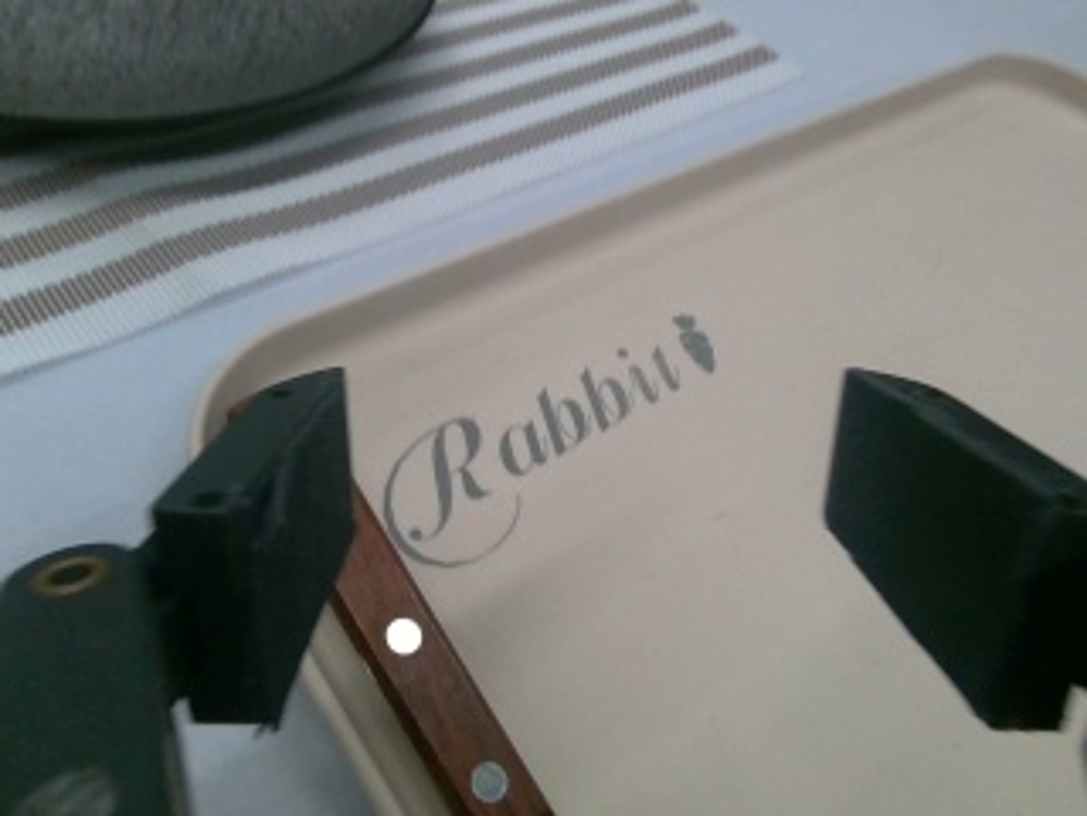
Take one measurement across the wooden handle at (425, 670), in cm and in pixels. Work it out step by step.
True size ~ 1.3 cm
Endpoints: (384, 695), (454, 653)
Size in pixels = sqrt((454 - 384)**2 + (695 - 653)**2) = 82 px
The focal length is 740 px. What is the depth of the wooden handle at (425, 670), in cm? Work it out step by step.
Depth = focal length * true size / size in pixels = 740 * 1.3 / 82 = 11.7 cm
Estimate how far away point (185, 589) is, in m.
0.068
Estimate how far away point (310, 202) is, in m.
0.215
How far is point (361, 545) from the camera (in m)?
0.136
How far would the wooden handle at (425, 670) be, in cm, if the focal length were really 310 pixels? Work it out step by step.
Depth = focal length * true size / size in pixels = 310 * 1.3 / 82 = 4.9 cm
